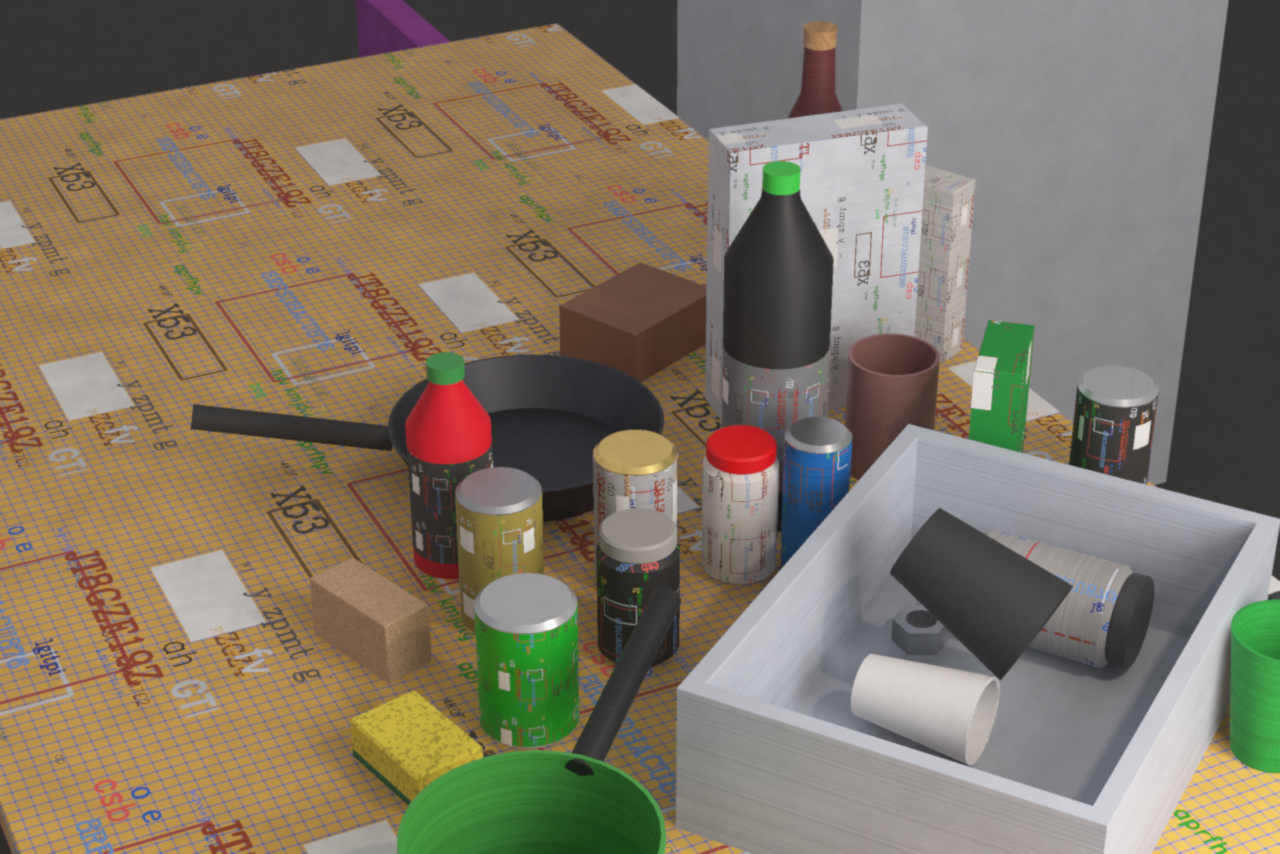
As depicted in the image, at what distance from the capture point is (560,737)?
67.08 inches

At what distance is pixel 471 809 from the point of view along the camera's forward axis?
155.3 centimetres

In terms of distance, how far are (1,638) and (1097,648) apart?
844mm

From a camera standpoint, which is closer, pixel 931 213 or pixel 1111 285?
pixel 931 213

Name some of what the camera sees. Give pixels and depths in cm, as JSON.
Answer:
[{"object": "cup", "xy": [928, 704], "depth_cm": 165.9}]

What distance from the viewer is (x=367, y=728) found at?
1670 mm

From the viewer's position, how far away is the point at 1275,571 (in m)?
3.448

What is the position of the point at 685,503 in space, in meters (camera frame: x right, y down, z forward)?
(0.039, 0.065, 1.994)

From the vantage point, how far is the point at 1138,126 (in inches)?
129.72

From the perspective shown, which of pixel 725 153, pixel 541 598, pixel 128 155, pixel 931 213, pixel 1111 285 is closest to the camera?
pixel 541 598

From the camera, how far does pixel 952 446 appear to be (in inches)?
72.56

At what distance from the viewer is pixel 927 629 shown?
179.2 cm

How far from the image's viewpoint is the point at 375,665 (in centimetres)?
177.6

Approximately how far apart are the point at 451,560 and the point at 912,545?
1.337 feet

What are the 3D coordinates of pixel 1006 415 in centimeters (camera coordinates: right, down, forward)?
(29.3, -0.9, 186.7)

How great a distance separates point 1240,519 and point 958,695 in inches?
10.69

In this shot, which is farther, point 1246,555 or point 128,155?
point 128,155

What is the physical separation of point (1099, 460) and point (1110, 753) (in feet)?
1.042
